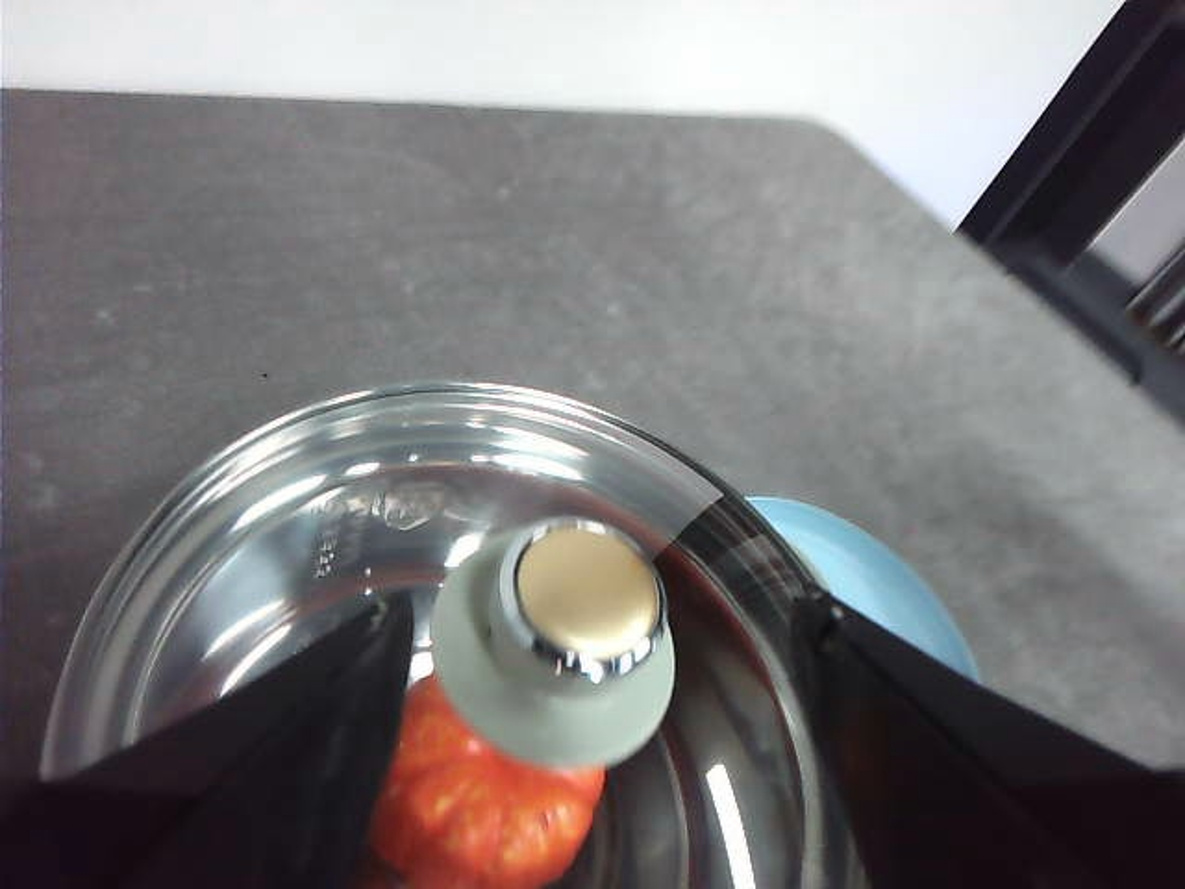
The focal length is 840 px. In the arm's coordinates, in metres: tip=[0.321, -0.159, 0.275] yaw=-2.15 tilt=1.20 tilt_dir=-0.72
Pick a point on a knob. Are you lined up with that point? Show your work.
Knob: at (565, 638)
Going straight down, the gripper lands: below the picture
Offset right in the picture ≈ 0.013 m
Offset up in the picture ≈ 0.041 m
Picture right, in the arm's axes = (cos(yaw), sin(yaw)) = (cos(-2.15), sin(-2.15)) = (-0.547, -0.837)
Picture up, in the arm's axes = (-sin(yaw), cos(yaw)) = (0.837, -0.547)
Move = offset right * picture right + offset up * picture up = 0.013 * (-0.547, -0.837) + 0.041 * (0.837, -0.547) = (0.027, -0.033) m
Target = tip + move = (0.321, -0.159) + (0.027, -0.033) = (0.348, -0.192) m
Distance to move = sqrt(0.027^2 + (-0.033)^2) = 0.043 m
Lined up (within 0.02 m)? 0.043 >= 0.02, so no
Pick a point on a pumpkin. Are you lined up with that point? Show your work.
Pumpkin: at (486, 802)
Going straight down, the gripper lands: below the picture
Offset right in the picture ≈ 0.013 m
Offset up in the picture ≈ 0.037 m
Picture right, in the arm's axes = (cos(yaw), sin(yaw)) = (cos(-2.15), sin(-2.15)) = (-0.547, -0.837)
Picture up, in the arm's axes = (-sin(yaw), cos(yaw)) = (0.837, -0.547)
Move = offset right * picture right + offset up * picture up = 0.013 * (-0.547, -0.837) + 0.037 * (0.837, -0.547) = (0.024, -0.031) m
Target = tip + move = (0.321, -0.159) + (0.024, -0.031) = (0.345, -0.190) m
Distance to move = sqrt(0.024^2 + (-0.031)^2) = 0.039 m
Lined up (within 0.02 m)? 0.039 >= 0.02, so no
